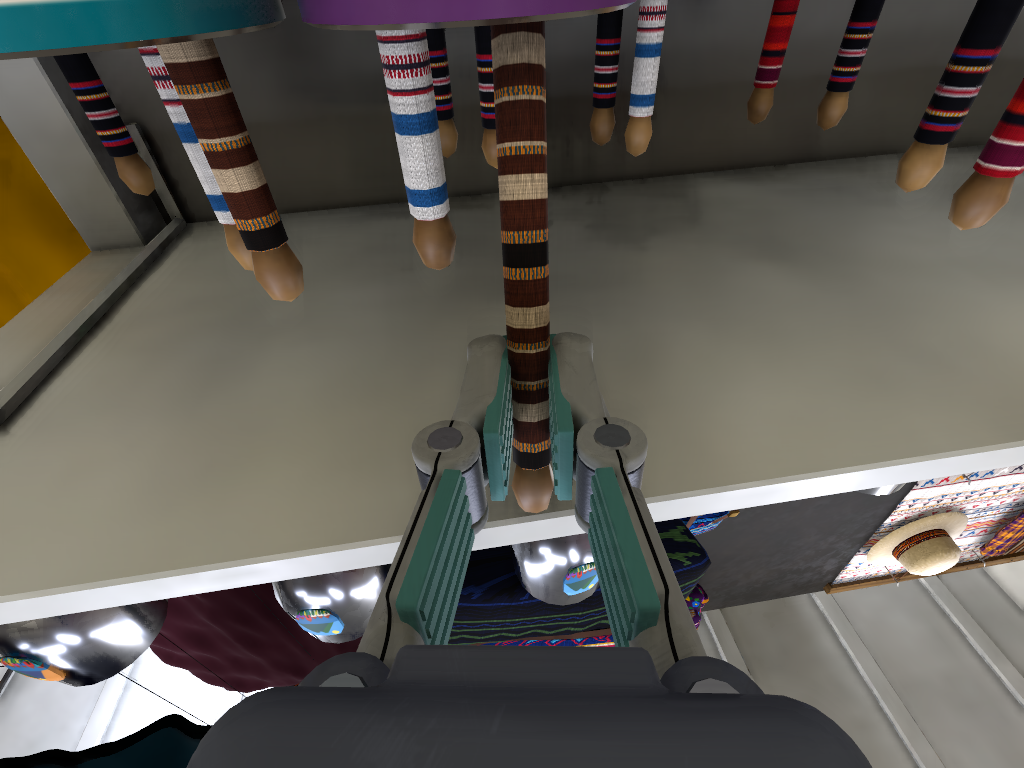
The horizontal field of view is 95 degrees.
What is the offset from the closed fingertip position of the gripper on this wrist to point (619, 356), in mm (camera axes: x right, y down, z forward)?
(47, -17, 92)

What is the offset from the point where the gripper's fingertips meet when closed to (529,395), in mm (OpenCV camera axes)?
(0, 0, -6)

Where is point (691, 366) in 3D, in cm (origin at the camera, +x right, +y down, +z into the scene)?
(8.4, -0.8, 22.1)

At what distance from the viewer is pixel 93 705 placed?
234.7 centimetres

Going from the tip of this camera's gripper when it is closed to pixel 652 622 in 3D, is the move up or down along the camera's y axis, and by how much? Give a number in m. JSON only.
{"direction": "down", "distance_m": 0.034}

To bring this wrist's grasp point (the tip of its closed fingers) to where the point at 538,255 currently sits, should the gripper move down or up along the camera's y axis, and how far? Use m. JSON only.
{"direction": "up", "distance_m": 0.035}

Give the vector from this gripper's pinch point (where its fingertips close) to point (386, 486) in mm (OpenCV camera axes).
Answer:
(-52, 35, 41)

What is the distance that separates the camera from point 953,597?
2.51m

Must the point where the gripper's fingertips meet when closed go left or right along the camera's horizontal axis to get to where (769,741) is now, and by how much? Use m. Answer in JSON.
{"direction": "right", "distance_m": 0.020}

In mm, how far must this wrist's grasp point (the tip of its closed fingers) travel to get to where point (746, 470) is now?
95

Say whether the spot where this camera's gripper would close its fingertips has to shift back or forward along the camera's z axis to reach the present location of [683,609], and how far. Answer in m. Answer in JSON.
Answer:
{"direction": "back", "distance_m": 0.058}

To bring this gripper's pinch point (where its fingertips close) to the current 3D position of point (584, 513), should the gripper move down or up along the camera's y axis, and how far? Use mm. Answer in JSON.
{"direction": "down", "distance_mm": 26}

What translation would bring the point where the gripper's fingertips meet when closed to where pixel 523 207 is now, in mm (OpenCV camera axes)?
(-3, -45, -24)

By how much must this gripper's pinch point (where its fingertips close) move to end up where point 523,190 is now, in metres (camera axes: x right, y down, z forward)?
(-0.003, -0.049, -0.026)

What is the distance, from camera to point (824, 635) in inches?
95.73

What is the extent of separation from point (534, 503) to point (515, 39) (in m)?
0.12

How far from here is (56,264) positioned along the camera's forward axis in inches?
18.03

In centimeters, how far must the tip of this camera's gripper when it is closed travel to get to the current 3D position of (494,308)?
13.9
